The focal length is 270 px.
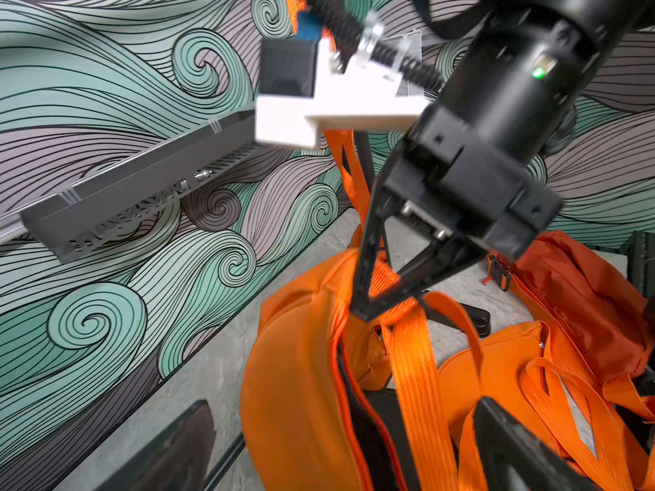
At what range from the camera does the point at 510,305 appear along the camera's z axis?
0.51m

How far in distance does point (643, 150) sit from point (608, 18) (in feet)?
1.99

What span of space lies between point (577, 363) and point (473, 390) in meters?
0.15

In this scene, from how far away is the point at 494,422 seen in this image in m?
0.08

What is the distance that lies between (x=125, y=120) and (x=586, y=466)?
84.5 centimetres

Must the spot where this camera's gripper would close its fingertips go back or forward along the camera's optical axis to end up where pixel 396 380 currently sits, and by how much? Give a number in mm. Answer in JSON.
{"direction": "forward", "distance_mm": 76}

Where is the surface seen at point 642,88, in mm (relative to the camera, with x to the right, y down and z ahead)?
(532, -249, 439)

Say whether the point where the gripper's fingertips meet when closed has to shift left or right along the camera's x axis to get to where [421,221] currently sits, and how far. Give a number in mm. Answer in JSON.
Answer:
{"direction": "right", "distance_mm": 43}

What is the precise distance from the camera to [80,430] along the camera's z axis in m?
0.56

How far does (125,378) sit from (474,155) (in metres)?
0.75

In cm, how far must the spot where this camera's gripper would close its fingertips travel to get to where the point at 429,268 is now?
8.8

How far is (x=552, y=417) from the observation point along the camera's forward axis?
1.143 ft

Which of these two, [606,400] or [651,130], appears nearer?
[606,400]

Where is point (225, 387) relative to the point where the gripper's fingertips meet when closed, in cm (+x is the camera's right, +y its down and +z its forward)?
(-21.1, 21.8, 47.2)

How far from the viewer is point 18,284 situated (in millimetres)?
469

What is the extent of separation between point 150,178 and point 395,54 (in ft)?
1.36

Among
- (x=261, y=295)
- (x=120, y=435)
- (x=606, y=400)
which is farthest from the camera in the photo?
(x=261, y=295)

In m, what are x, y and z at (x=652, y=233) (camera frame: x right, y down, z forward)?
(0.659, -0.023, 0.522)

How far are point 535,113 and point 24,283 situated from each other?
2.270ft

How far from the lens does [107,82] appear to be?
0.50 m

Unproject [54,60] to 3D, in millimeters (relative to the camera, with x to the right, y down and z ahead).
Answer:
(-419, -268, 453)

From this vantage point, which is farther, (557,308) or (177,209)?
(177,209)

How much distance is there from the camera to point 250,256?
773mm

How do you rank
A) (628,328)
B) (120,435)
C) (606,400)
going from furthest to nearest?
1. (120,435)
2. (628,328)
3. (606,400)

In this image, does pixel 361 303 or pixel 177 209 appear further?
pixel 177 209

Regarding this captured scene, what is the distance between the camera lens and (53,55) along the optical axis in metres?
0.45

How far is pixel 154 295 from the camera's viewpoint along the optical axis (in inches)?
24.32
